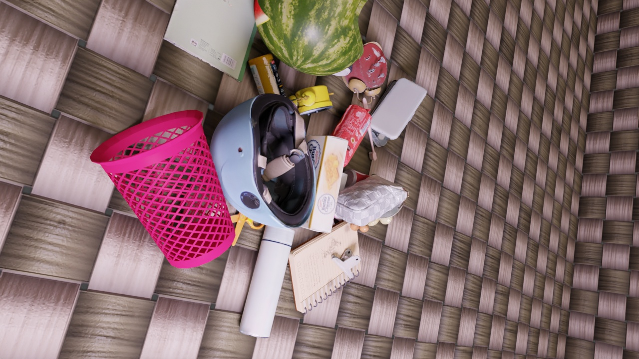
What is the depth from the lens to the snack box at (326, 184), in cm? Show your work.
Edges: (328, 135), (321, 232)
Actual size across the line of sight: about 21.6 cm
Apparent size = sqrt((328 - 321)^2 + (232 - 135)^2) = 97 px
Focal length: about 460 px
Distance from the camera = focal length * actual size / apparent size = 460 * 21.6 / 97 = 102.4 cm
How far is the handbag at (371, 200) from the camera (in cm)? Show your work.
Edges: (337, 199), (406, 199)
Actual size across the line of sight: about 16.5 cm
Apparent size = 406 - 337 = 69 px
Distance from the camera = focal length * actual size / apparent size = 460 * 16.5 / 69 = 110.0 cm
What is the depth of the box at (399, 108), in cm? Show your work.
Edges: (413, 81), (373, 144)
Actual size across the line of sight: about 20.4 cm
Apparent size = sqrt((413 - 373)^2 + (144 - 81)^2) = 75 px
Distance from the camera = focal length * actual size / apparent size = 460 * 20.4 / 75 = 125.1 cm
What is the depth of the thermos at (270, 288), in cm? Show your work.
Edges: (280, 228), (253, 337)
Actual size across the line of sight: about 23.7 cm
Apparent size = sqrt((280 - 253)^2 + (337 - 228)^2) = 112 px
Distance from the camera = focal length * actual size / apparent size = 460 * 23.7 / 112 = 97.3 cm
